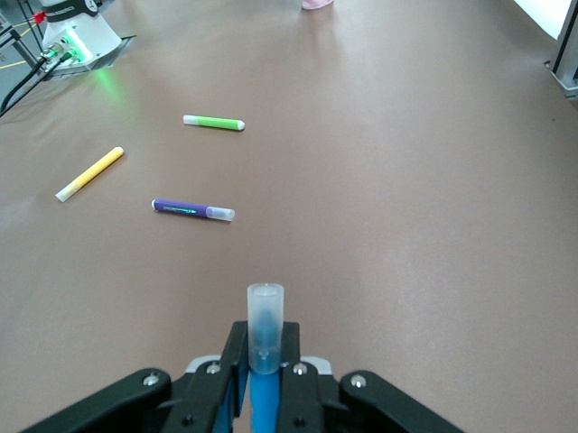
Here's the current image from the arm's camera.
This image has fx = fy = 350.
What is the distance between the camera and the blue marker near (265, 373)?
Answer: In this image, the depth of the blue marker near (265, 373) is roughly 13.7 cm.
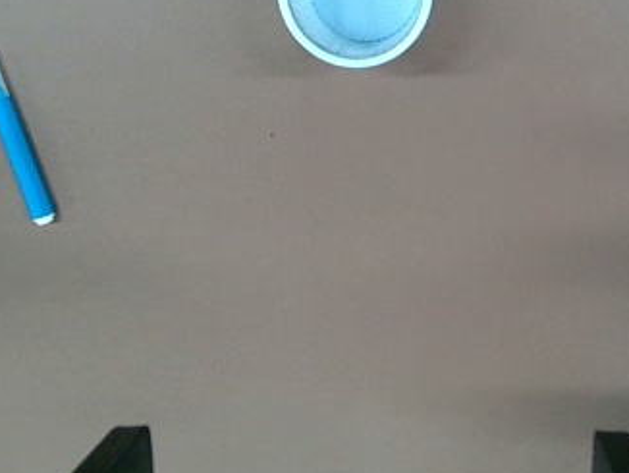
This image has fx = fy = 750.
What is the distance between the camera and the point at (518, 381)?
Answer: In this image, the depth of the point at (518, 381) is roughly 60.0 cm.
